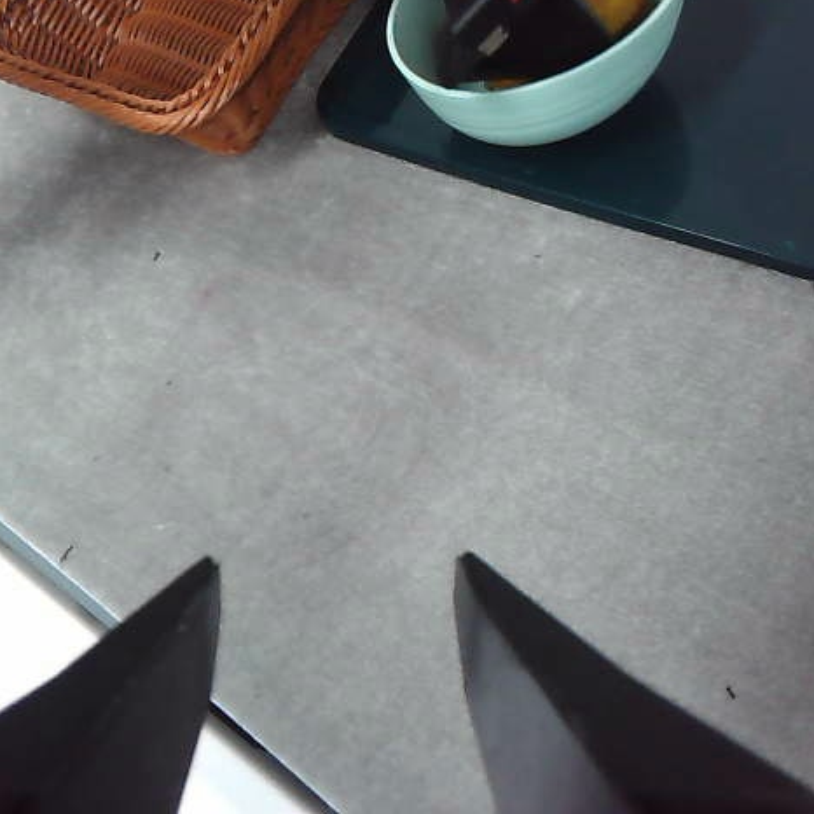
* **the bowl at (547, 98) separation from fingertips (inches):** 8.8
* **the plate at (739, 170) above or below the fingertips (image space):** above
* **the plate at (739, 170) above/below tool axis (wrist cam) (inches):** up: 1.6
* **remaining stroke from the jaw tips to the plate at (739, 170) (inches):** 8.7
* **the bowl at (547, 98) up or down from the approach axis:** up
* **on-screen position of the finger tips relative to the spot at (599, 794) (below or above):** above
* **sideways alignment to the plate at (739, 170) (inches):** right: 6.3
